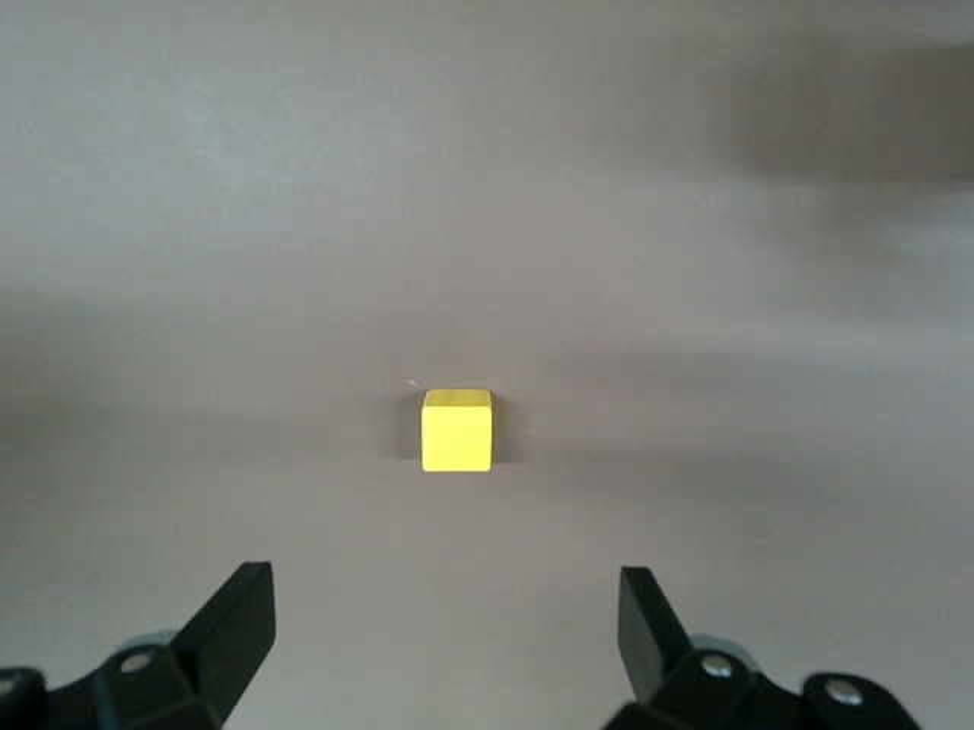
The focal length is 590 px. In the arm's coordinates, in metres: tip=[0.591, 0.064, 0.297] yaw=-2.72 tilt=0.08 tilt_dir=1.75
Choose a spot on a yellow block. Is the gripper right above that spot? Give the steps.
Yellow block: pixel (454, 414)
Going straight down, the gripper lands at: (480, 369)
Offset right in the image ≈ -0.017 m
Offset up in the image ≈ -0.023 m
Image right, in the arm's axes = (cos(yaw), sin(yaw)) = (cos(-2.72), sin(-2.72)) = (-0.912, -0.409)
Image up, in the arm's axes = (-sin(yaw), cos(yaw)) = (0.409, -0.912)
Move = offset right × image right + offset up × image up = -0.017 × (-0.912, -0.409) + (-0.023) × (0.409, -0.912) = (0.006, 0.028) m
Target = tip + move = (0.591, 0.064) + (0.006, 0.028) = (0.597, 0.092) m
Distance to move = √(0.006² + 0.028²) = 0.029 m
Lined up (within 0.02 m)? 0.029 ≥ 0.02, so no
